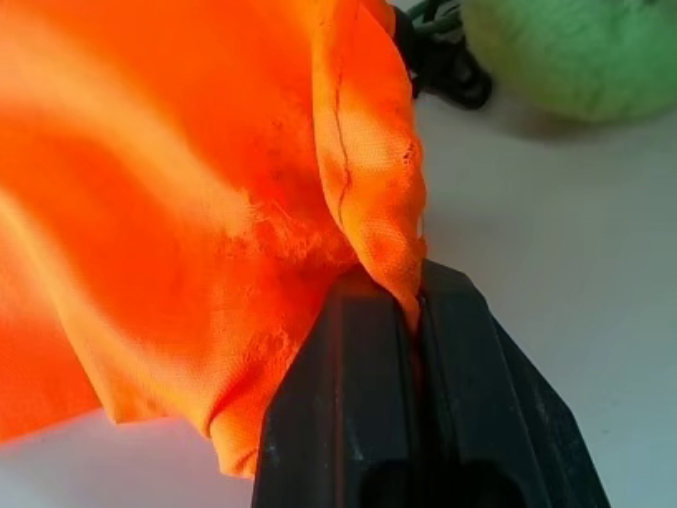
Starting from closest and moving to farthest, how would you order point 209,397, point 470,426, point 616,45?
point 470,426 → point 209,397 → point 616,45

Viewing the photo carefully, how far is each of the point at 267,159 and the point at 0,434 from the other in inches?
3.09

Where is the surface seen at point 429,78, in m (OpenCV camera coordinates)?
(0.023, -0.045, 0.165)

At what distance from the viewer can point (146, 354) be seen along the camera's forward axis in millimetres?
100

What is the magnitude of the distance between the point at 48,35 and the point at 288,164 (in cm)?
5.3

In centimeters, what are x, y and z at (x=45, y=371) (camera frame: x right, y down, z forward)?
(-5.5, 2.2, 12.3)

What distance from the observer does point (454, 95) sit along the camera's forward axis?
0.167 metres

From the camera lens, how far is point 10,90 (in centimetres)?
11.9

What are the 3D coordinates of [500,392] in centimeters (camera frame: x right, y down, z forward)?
(1.6, 1.4, 6.6)

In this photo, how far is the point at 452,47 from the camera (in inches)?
6.51

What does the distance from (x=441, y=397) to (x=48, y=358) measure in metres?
0.085

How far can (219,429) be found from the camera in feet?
0.319

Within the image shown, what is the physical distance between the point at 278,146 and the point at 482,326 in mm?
47

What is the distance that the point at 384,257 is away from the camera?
80 millimetres

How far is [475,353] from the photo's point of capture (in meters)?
0.070

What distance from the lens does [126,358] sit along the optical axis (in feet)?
0.334

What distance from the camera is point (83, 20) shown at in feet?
0.378

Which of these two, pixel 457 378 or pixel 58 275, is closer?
pixel 457 378

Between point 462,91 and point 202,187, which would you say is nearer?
point 202,187

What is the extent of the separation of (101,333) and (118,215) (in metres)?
0.020

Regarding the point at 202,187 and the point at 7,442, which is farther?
the point at 7,442

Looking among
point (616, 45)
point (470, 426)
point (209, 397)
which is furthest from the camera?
point (616, 45)

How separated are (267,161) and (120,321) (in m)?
0.034
